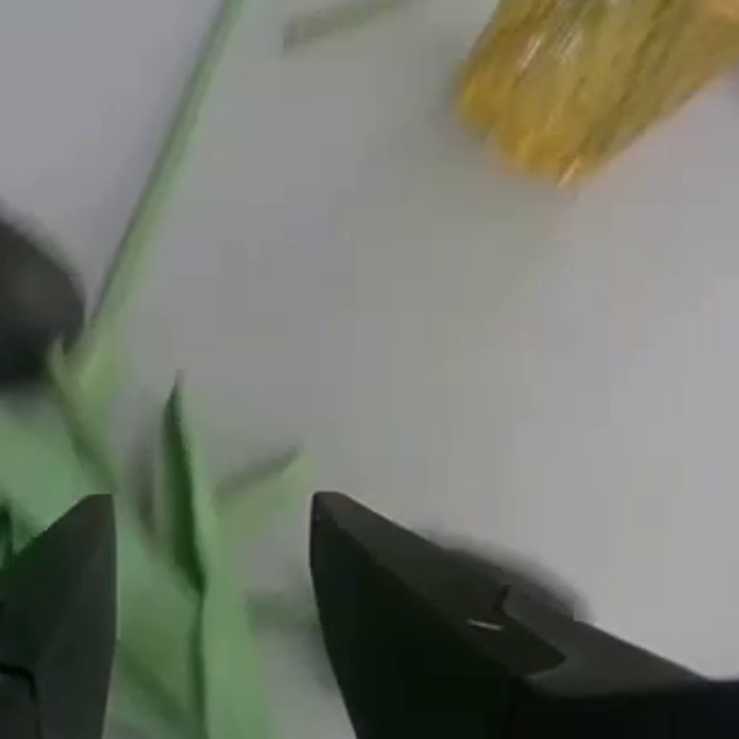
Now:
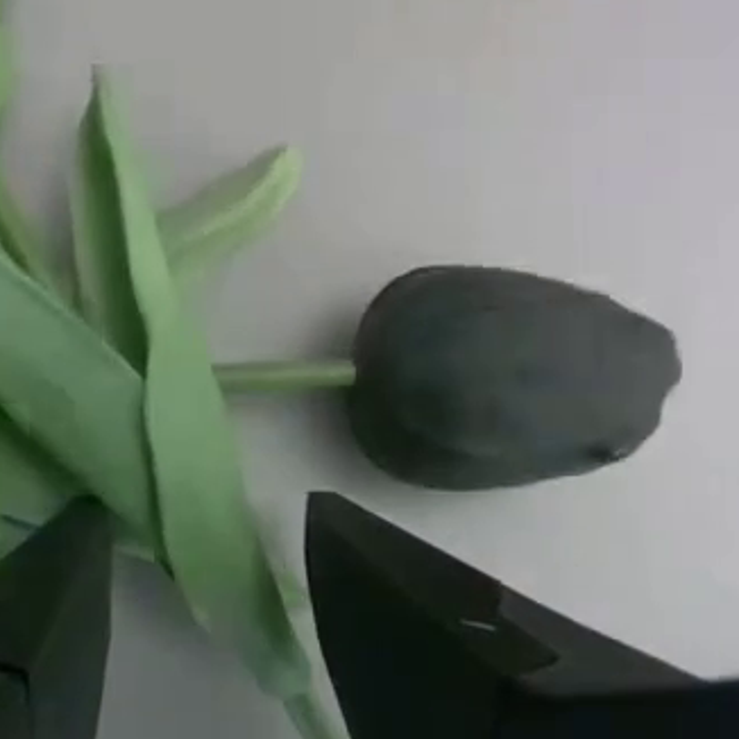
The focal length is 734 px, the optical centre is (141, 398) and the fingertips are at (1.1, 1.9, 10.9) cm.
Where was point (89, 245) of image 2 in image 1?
[164, 494]
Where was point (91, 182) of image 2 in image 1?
[169, 451]
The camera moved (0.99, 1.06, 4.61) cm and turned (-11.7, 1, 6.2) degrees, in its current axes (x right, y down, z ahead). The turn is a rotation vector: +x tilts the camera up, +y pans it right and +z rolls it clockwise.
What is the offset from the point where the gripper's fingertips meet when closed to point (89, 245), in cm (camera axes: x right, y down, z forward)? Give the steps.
In image 1: (164, 494)
Lens distortion: small
Without the rotation = (164, 494) rotated by (11.7, -1, -6.2) degrees = (153, 341)
Parallax in y = 341 − 245 = 96 px
Pixels from centre = 341 − 398 = -57 px
Depth = (focal length × move down − pixels from centre × move ahead) ÷ parallax = (734 × 1.06 − (-57) × 4.61) ÷ 96 = (778.04 − (-262.77)) ÷ 96 = 1040.81 ÷ 96 = 10.8 cm
Right of the camera = (x − centre x) × depth ÷ focal length = (89 − 141) × 10.8 ÷ 734 = -0.8 cm
Down from the camera = (y − centre y) × depth ÷ focal length = (245 − 398) × 10.8 ÷ 734 = -2.3 cm
Offset = (right, down, depth) − fingertips = (-0.8, -2.3, 10.8) − (1.1, 1.9, 10.9) = (-1.9, -4.2, -0.1) cm
Between the fingers? no
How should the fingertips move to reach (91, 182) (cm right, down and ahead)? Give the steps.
In image 1: (169, 451)
Lens distortion: small
Without the rotation = (169, 451) rotated by (11.7, -1, -6.2) degrees = (154, 298)
Parallax in y = 298 − 182 = 116 px
Pixels from centre = 298 − 398 = -100 px
Depth = (focal length × move down − pixels from centre × move ahead) ÷ parallax = (734 × 1.06 − (-100) × 4.61) ÷ 116 = (778.04 − (-461)) ÷ 116 = 1239.04 ÷ 116 = 10.7 cm
Right of the camera = (x − centre x) × depth ÷ focal length = (91 − 141) × 10.7 ÷ 734 = -0.7 cm
Down from the camera = (y − centre y) × depth ÷ focal length = (182 − 398) × 10.7 ÷ 734 = -3.1 cm
Offset = (right, down, depth) − fingertips = (-0.7, -3.1, 10.7) − (1.1, 1.9, 10.9) = (-1.8, -5.0, -0.2) cm
Between the fingers? no
